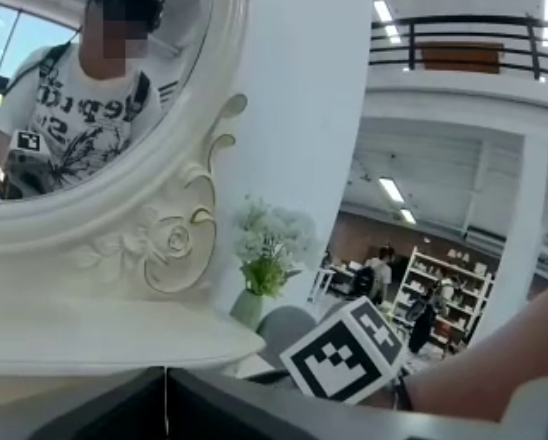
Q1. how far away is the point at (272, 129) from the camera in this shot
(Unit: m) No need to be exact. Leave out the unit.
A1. 0.50

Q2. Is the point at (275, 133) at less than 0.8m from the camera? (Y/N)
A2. Y

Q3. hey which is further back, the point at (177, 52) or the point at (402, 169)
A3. point at (402, 169)

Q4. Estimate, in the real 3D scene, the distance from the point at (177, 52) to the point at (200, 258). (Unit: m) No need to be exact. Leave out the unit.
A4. 0.29

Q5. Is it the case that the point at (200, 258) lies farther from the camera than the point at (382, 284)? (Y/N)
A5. N

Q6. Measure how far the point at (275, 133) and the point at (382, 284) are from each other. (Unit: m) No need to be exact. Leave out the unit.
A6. 3.15

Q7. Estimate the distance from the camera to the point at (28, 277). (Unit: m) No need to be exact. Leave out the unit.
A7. 0.18

